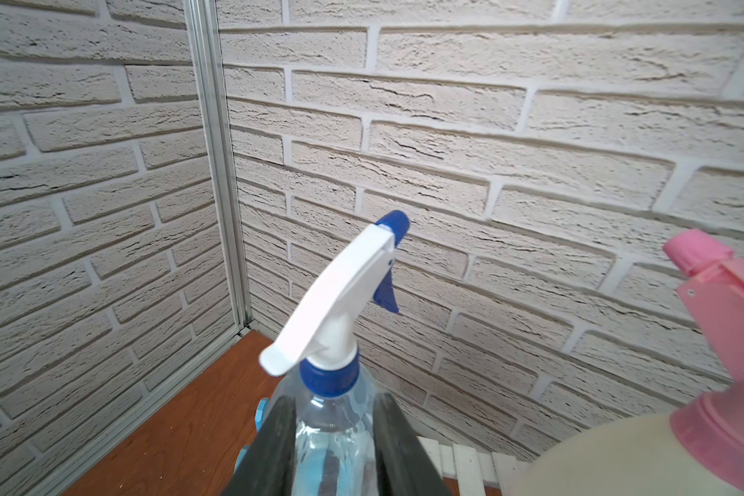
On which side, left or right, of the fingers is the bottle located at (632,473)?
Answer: right
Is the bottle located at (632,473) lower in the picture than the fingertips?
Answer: yes
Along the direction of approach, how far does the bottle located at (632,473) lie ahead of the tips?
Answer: approx. 1.4 centimetres
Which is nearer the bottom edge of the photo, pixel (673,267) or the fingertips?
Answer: the fingertips
